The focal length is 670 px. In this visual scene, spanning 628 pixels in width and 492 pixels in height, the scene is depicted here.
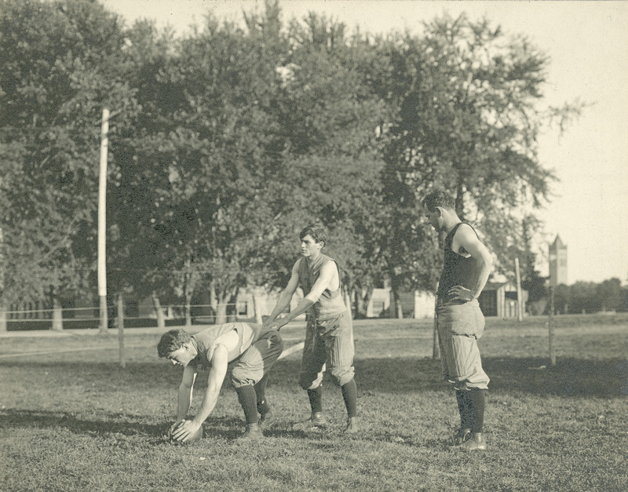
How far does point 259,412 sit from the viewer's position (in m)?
6.37

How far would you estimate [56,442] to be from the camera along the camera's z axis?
5.80 metres

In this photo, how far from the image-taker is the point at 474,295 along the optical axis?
17.5ft

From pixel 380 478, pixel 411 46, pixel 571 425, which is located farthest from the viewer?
pixel 411 46

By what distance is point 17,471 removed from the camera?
4848 millimetres

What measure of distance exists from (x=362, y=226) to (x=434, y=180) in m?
3.88

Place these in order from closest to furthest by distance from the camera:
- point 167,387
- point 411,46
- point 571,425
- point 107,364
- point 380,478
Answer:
point 380,478
point 571,425
point 167,387
point 107,364
point 411,46

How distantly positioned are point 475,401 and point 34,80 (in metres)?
24.0

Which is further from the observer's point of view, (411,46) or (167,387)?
(411,46)

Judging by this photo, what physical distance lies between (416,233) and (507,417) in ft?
82.0

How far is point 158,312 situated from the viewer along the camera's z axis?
31.0 metres

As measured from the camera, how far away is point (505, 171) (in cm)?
3039

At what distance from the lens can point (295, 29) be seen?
3048 cm

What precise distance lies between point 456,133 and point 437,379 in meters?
21.5

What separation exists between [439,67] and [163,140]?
13194 millimetres

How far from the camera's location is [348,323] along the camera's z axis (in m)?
6.14

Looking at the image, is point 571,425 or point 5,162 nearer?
point 571,425

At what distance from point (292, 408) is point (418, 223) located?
24.6m

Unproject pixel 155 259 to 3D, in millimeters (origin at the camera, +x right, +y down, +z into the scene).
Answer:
(-6654, 559, 28141)

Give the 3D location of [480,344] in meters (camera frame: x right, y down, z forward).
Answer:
(4.25, 2.50, 17.14)

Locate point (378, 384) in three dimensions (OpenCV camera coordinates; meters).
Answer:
(0.92, 1.96, 9.55)

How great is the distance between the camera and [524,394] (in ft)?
27.2

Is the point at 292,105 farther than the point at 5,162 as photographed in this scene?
Yes
